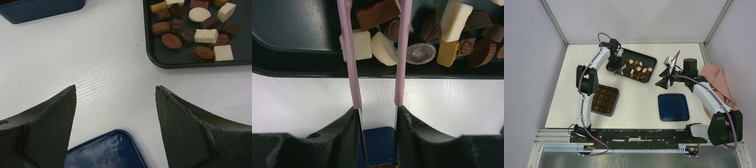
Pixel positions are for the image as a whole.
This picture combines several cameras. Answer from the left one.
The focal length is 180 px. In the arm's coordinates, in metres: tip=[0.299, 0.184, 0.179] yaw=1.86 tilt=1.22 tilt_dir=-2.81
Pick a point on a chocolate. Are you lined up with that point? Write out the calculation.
Chocolate: at (191, 14)
Where the gripper would land if lowered straight down: (127, 110)
Error right in the picture ≈ 0.123 m
Error up in the picture ≈ 0.170 m
Picture right, in the arm's axes = (cos(yaw), sin(yaw)) = (cos(1.86), sin(1.86)) = (-0.285, 0.958)
Picture up, in the arm's axes = (-sin(yaw), cos(yaw)) = (-0.958, -0.285)
Move = error right * picture right + error up * picture up = 0.123 * (-0.285, 0.958) + 0.170 * (-0.958, -0.285) = (-0.198, 0.069) m
Goal = tip + move = (0.299, 0.184) + (-0.198, 0.069) = (0.101, 0.253) m
Length of the move = sqrt((-0.198)^2 + 0.069^2) = 0.210 m
Lined up (within 0.02 m)? 0.210 >= 0.02, so no
